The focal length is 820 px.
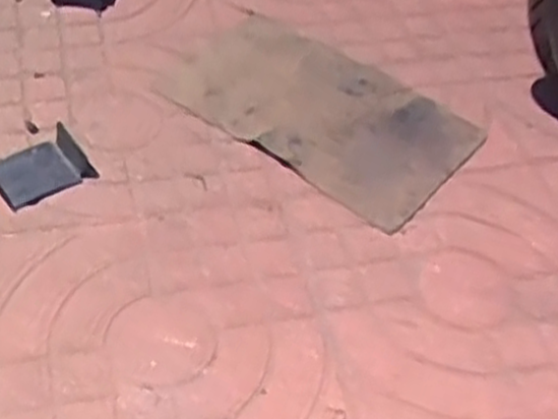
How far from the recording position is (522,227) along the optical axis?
2.844 ft

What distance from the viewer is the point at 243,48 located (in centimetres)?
100.2

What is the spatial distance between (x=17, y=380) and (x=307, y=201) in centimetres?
34.1

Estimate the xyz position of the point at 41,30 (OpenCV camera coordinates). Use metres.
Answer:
(-0.294, -0.222, 1.008)

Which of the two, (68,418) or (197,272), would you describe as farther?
(197,272)

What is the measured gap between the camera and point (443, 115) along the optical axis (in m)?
0.968

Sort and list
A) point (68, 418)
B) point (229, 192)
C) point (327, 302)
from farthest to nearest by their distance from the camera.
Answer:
1. point (229, 192)
2. point (327, 302)
3. point (68, 418)

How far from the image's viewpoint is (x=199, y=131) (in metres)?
0.916

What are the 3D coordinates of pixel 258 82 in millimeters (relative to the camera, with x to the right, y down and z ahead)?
(-24, -149, 966)

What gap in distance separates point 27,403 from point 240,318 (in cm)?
19.7

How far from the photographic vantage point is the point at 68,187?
0.836m

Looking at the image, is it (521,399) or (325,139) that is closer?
(521,399)

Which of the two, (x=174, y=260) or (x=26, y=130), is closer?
(x=174, y=260)

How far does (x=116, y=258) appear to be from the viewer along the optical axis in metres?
0.777

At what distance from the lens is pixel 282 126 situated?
90.3 cm

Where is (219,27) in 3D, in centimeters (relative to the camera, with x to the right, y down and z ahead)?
(-7.4, -22.4, 101.1)

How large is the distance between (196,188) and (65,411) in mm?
278

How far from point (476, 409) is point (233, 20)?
22.27 inches

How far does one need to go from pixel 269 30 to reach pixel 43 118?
1.032ft

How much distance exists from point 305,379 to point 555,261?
30.4 cm

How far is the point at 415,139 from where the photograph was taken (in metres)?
0.916

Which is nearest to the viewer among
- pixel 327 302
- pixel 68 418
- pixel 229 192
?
pixel 68 418

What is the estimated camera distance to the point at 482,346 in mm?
760
